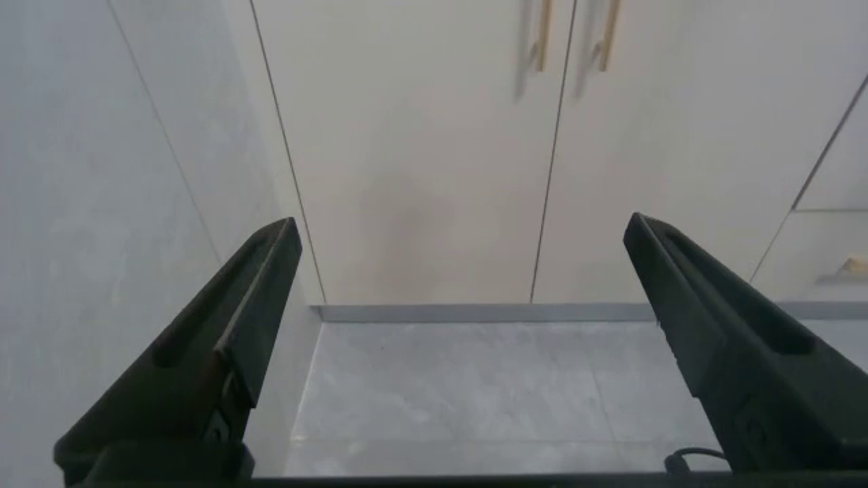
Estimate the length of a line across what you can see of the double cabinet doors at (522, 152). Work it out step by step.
Physical span ≈ 79.6 cm
Edges: (289, 152), (819, 152)
Span in the image = 819 − 289 = 530 px
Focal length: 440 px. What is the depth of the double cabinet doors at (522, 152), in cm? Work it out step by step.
Depth = focal length × physical span ÷ span in the image = 440 × 79.6 ÷ 530 = 66.1 cm
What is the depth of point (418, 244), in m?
0.760
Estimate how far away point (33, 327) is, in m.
0.317
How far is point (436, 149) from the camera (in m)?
0.652
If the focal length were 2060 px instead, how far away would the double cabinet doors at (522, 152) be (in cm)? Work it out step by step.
Depth = focal length × physical span ÷ span in the image = 2060 × 79.6 ÷ 530 = 309.4 cm
